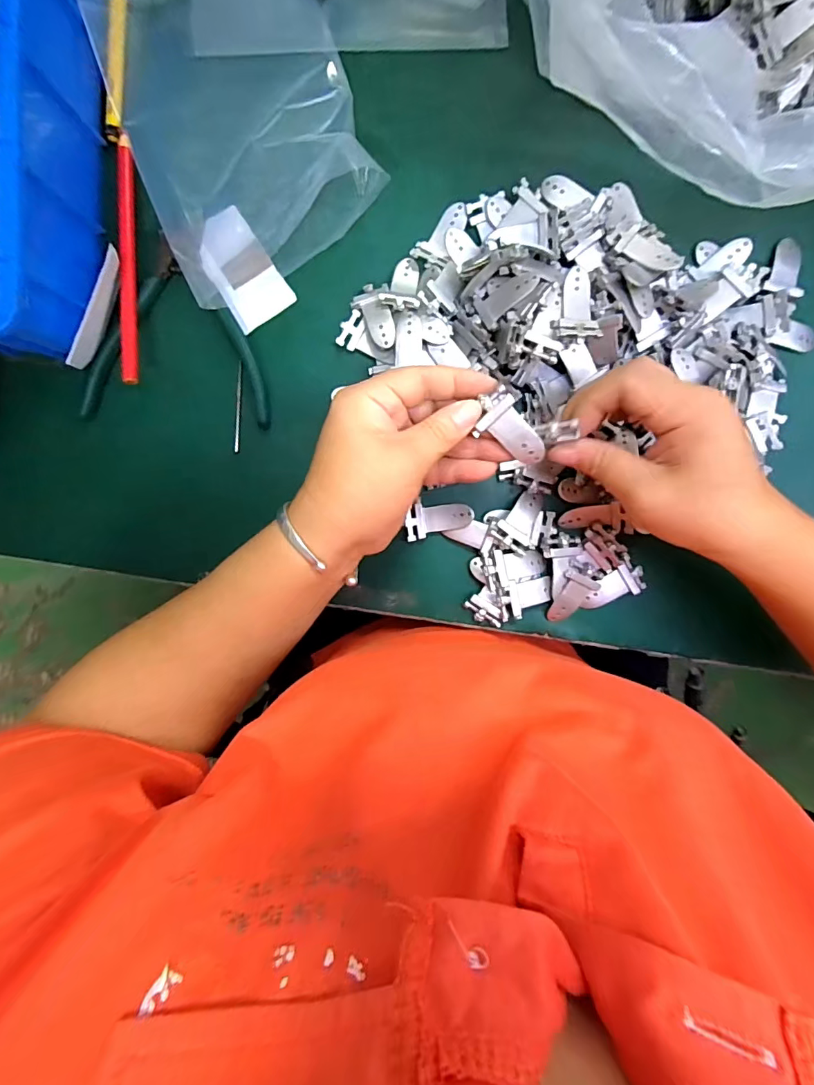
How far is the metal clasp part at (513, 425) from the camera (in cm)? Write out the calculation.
Endpoints: (483, 395), (529, 465)
Real size ≈ 4.5 cm
Size in the image = √((529 − 483)² + (465 − 395)²) = 84 px
Focal length ≈ 460 px
Depth = focal length × real size / size in the image = 460 × 4.5 / 84 = 24.6 cm
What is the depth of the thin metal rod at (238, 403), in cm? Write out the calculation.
Endpoints: (240, 363), (236, 455)
Real size ≈ 6.2 cm
Size in the image = √((240 − 236)² + (455 − 363)²) = 92 px
Depth = focal length × real size / size in the image = 460 × 6.2 / 92 = 31.0 cm
